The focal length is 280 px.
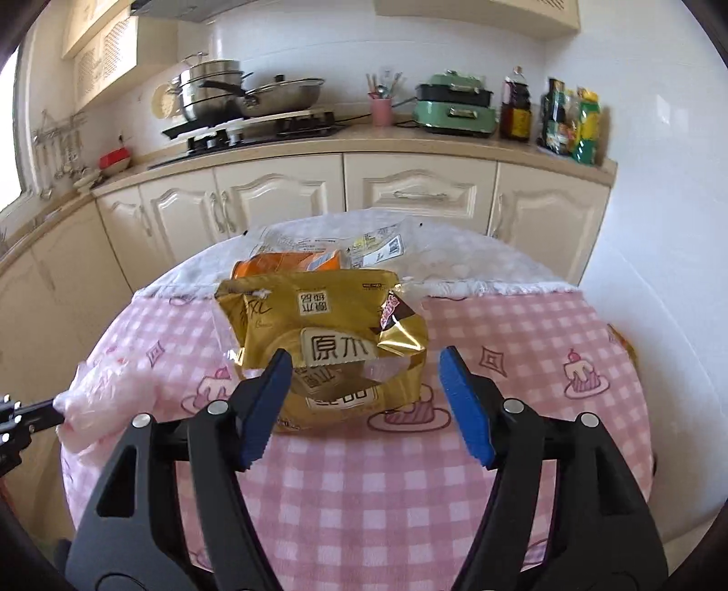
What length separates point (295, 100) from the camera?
780 mm

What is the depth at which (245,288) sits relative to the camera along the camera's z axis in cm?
14.4

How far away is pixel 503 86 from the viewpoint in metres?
0.74

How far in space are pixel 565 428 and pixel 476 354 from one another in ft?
0.49

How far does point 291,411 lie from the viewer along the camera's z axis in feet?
0.47

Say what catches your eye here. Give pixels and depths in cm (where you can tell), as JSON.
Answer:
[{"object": "green cooker", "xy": [455, 107], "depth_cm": 65.2}, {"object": "bag", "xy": [91, 400]}, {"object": "gold snack wrapper", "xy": [319, 328], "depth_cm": 14.1}, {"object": "clear printed wrapper", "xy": [373, 246]}, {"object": "orange wrapper", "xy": [278, 264]}]

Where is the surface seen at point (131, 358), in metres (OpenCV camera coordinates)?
(-0.232, 0.077, 0.196)

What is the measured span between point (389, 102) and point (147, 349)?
107.3 cm

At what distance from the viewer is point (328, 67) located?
0.95m

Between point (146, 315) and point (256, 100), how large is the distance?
0.79 m

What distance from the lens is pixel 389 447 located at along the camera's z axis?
0.493 feet

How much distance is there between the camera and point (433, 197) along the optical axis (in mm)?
710

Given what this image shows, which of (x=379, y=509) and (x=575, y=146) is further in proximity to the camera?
(x=575, y=146)

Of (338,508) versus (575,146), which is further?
(575,146)

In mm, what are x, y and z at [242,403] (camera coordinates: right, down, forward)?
(-38, 38, 74)

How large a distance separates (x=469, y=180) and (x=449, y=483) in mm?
696

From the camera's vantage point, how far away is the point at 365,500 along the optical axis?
0.400ft

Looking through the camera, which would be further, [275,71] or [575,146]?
[275,71]
